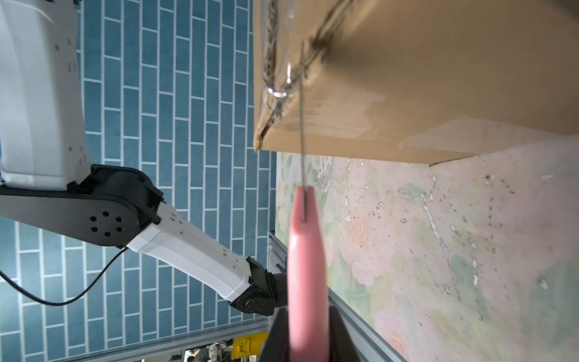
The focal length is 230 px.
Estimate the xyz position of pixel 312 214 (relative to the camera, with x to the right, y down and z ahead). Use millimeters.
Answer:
(7, 10, 69)

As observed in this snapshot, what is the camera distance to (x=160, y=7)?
680mm

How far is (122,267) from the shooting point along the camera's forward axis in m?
0.661

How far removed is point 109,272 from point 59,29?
0.621m

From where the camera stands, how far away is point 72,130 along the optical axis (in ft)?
0.875

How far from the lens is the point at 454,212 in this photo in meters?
0.187

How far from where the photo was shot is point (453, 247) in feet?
0.613

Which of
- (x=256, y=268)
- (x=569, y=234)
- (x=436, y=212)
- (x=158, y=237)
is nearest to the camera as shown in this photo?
(x=569, y=234)

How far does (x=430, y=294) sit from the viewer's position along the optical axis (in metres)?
0.205

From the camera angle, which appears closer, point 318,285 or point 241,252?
point 318,285

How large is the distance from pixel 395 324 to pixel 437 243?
107 mm

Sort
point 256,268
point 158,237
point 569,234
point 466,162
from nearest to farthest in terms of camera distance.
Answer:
point 569,234 → point 466,162 → point 158,237 → point 256,268

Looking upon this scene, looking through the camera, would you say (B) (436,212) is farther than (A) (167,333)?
No

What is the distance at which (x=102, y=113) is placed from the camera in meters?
0.640

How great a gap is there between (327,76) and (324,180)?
13.86 inches

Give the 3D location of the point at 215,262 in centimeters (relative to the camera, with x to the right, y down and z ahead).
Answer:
(-11.3, 12.1, 36.2)

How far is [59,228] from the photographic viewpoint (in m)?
0.256

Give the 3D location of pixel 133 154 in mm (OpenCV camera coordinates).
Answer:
(-427, -66, 664)

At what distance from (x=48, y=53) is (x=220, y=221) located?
1.860ft

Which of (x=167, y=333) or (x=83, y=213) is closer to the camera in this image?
(x=83, y=213)

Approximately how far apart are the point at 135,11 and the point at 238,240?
66.9 cm

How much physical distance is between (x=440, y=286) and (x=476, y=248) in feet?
0.164

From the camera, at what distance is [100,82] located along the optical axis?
0.638 meters
